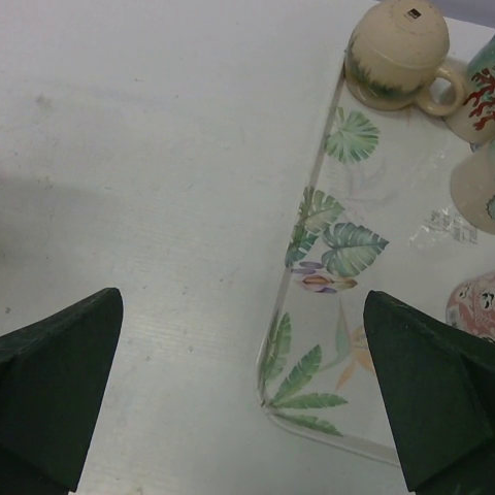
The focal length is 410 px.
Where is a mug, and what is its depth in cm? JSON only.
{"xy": [398, 46], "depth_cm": 38.3}
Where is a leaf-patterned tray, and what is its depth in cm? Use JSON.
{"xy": [380, 226], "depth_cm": 40.6}
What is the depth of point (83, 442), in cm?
11.3
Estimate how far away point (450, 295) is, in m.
0.388
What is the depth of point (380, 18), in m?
0.390
